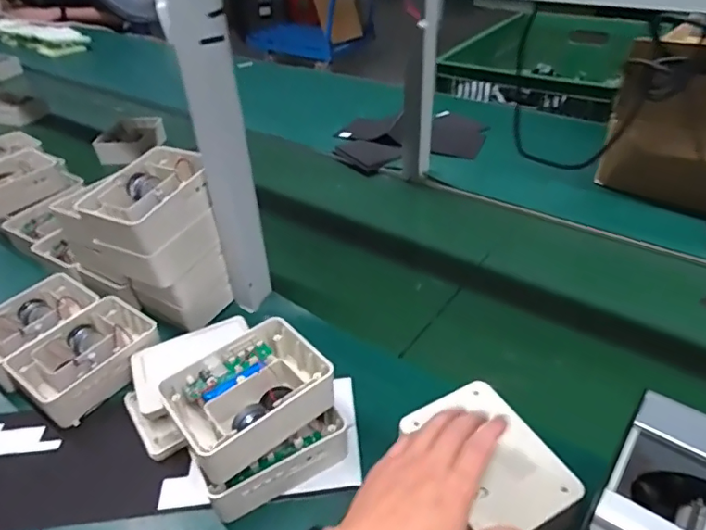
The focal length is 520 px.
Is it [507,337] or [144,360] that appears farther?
[507,337]

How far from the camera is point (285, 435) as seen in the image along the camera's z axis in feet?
1.594

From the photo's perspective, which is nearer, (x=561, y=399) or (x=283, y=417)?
(x=283, y=417)

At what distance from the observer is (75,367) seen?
596 millimetres

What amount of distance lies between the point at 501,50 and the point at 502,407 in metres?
1.400

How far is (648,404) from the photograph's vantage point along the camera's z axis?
0.381 m

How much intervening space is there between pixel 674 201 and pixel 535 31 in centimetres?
91.3

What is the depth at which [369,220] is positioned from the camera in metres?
0.966

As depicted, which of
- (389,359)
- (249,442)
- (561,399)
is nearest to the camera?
(249,442)

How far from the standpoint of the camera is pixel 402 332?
2.186 feet

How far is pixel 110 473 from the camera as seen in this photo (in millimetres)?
575

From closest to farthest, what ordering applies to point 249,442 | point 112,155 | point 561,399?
point 249,442
point 561,399
point 112,155

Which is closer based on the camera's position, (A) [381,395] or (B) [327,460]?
(B) [327,460]

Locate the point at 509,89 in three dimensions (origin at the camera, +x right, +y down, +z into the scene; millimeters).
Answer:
(465, -523, 1537)

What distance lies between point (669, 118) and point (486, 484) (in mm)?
628

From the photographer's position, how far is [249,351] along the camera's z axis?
1.765 ft

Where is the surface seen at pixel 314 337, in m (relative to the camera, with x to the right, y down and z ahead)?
(-0.047, 0.089, 0.634)

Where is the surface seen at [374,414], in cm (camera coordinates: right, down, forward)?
(2.4, 16.3, 56.4)

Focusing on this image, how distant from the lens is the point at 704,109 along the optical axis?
0.726 m

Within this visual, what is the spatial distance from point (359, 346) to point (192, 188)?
0.902 ft

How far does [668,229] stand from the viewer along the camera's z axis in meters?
0.879

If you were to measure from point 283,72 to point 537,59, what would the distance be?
805 mm

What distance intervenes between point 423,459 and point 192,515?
9.37 inches
